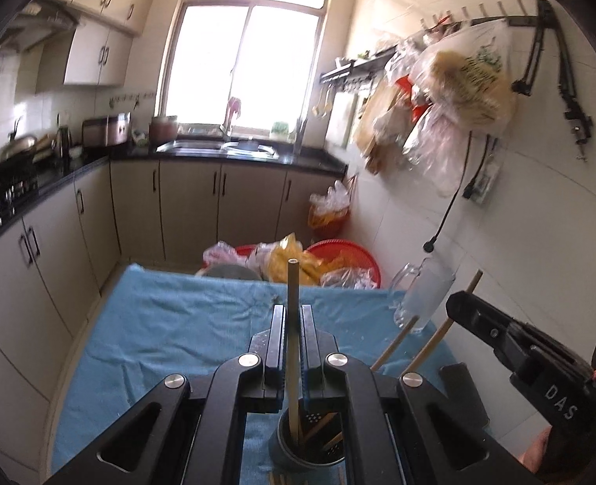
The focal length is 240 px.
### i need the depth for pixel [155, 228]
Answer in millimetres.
~1338 mm

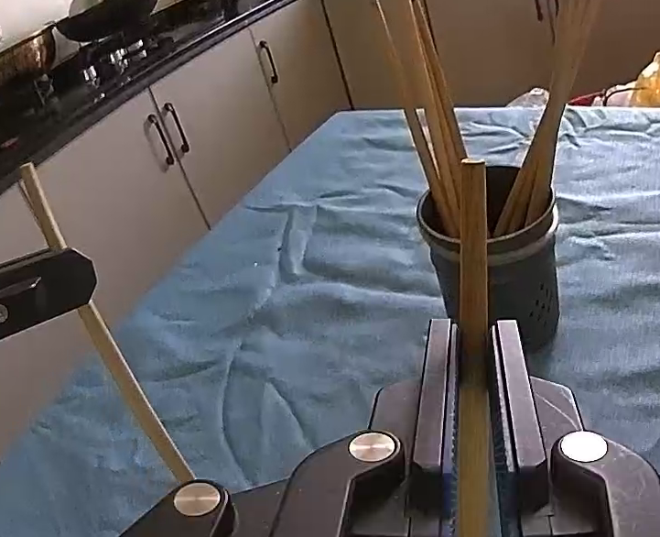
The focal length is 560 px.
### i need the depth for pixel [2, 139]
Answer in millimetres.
~1092 mm

